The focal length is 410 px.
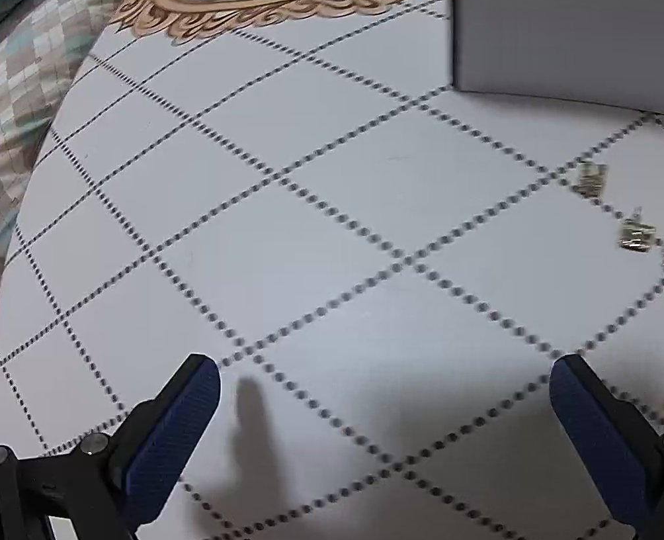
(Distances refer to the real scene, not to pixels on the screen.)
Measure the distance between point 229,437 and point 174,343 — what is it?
0.041 m

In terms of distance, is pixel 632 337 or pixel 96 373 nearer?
pixel 632 337

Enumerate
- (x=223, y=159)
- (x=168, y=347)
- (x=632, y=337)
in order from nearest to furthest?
(x=632, y=337), (x=168, y=347), (x=223, y=159)

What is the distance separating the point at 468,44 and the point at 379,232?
0.076 metres

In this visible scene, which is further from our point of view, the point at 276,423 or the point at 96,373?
the point at 96,373

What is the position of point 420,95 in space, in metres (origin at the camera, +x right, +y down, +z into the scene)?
(0.035, -0.072, 0.154)

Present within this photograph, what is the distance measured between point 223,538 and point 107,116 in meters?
0.220

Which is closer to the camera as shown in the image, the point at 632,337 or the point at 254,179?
the point at 632,337

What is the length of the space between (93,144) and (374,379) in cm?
19.6

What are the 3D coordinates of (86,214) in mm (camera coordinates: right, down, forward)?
(-127, -26, 180)

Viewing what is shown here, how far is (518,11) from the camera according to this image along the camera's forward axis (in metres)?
0.103

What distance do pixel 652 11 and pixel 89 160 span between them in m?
0.266

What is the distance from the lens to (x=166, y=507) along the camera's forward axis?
12.7 centimetres

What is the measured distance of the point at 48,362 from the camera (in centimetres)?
16.0

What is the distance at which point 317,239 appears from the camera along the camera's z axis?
144mm

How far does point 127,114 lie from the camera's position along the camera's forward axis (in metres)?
0.196

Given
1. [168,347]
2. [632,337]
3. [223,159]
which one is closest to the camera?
[632,337]

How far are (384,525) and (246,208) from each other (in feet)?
0.406

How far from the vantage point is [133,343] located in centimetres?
15.0

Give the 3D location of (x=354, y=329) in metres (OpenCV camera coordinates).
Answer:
(0.007, 0.019, 0.132)

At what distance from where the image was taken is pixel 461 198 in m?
0.136

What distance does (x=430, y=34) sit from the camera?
6.45 inches

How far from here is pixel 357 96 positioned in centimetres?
16.1
